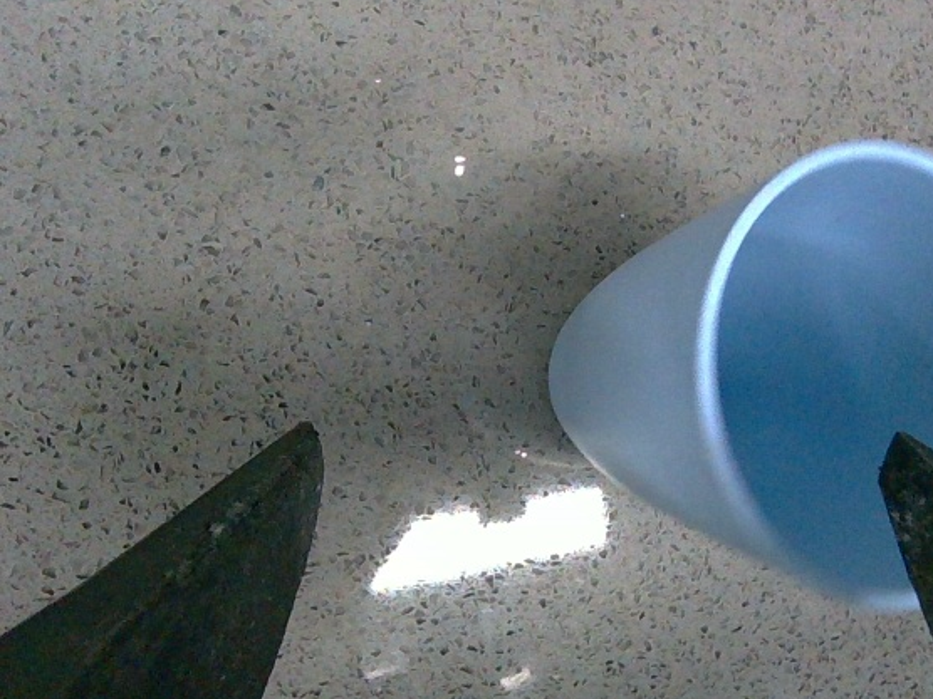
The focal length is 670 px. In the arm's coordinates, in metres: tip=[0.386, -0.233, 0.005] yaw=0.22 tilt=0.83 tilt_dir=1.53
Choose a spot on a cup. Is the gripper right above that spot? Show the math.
Cup: at (851, 304)
Where the gripper would land: (469, 490)
Error right in the image ≈ 0.072 m
Error up in the image ≈ 0.041 m
Image right, in the arm's axes = (cos(yaw), sin(yaw)) = (cos(0.22), sin(0.22)) = (0.976, 0.218)
Image up, in the arm's axes = (-sin(yaw), cos(yaw)) = (-0.218, 0.976)
Move = error right * image right + error up * image up = 0.072 * (0.976, 0.218) + 0.041 * (-0.218, 0.976) = (0.061, 0.056) m
Target = tip + move = (0.386, -0.233) + (0.061, 0.056) = (0.447, -0.177) m
Length of the move = sqrt(0.061^2 + 0.056^2) = 0.083 m
Lined up (within 0.02 m)? 0.083 >= 0.02, so no
